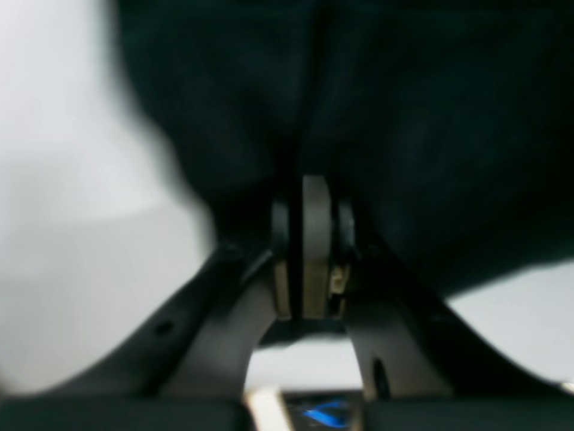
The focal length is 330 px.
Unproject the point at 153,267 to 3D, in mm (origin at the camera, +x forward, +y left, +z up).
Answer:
(172, 68, -27)

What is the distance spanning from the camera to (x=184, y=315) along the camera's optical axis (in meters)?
0.07

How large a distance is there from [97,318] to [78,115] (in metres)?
0.12

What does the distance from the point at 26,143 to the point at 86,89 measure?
0.06 metres

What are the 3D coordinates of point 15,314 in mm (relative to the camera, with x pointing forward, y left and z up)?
(235, 188, -69)

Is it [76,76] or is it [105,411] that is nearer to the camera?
[105,411]

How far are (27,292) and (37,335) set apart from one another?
0.121ft

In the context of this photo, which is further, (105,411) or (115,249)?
(115,249)

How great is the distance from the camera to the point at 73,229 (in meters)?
0.18

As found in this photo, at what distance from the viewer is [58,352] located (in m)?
0.24

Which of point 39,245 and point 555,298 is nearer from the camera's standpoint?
point 555,298

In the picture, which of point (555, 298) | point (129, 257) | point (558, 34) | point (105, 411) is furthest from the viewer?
point (129, 257)

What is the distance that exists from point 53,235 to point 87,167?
59mm

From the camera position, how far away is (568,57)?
0.283 ft

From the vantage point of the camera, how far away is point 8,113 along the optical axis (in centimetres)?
16.7

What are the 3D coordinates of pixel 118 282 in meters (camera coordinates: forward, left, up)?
(0.187, 0.094, -0.037)

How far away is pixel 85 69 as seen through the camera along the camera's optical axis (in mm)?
137

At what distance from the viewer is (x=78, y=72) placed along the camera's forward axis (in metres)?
0.14

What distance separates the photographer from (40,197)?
18.3 centimetres

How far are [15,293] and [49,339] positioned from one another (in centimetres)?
3.8

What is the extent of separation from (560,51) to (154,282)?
19.1 centimetres

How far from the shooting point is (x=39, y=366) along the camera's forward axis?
251mm

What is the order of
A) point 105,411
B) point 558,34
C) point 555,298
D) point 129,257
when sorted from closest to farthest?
1. point 105,411
2. point 558,34
3. point 555,298
4. point 129,257
